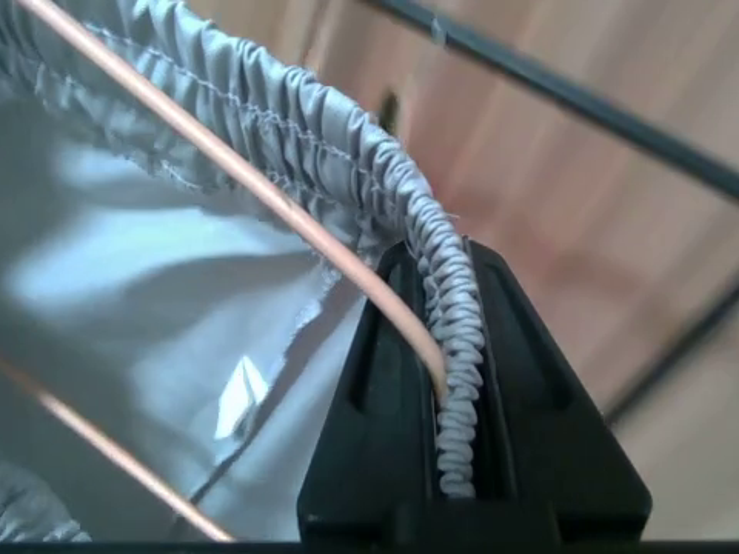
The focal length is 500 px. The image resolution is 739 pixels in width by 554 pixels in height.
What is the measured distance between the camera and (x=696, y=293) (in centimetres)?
64.8

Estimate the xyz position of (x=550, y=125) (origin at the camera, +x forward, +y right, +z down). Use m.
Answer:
(0.612, 0.226, -0.190)

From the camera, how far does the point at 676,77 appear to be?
1.746 feet

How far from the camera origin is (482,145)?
2.165 feet

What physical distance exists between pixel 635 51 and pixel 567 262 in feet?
0.94

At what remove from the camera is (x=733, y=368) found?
2.234 ft

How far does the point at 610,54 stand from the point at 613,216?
0.663ft

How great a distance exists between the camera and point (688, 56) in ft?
1.69

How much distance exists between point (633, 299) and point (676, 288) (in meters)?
0.06

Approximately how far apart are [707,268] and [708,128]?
187 millimetres

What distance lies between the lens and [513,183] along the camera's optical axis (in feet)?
2.20

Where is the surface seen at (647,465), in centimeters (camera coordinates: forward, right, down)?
(83.7, 48.3, 32.8)

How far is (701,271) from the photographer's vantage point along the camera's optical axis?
631 millimetres

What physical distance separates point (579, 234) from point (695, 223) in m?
0.14

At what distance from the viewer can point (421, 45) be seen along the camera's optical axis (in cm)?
62.4

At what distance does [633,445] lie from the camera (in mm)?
824

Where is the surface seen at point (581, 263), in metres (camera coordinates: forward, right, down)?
(0.696, 0.302, -0.019)

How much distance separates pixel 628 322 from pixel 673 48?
0.37m
